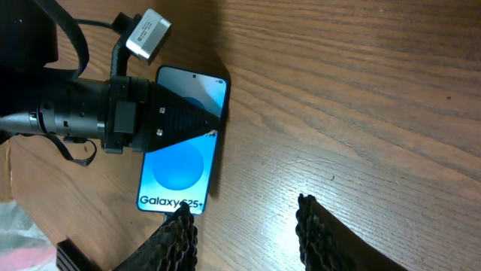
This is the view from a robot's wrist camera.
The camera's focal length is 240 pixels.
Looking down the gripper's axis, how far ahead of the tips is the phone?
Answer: About 15.5 centimeters, forward only.
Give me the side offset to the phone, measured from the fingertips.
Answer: It comes to 6.7 centimeters to the left.
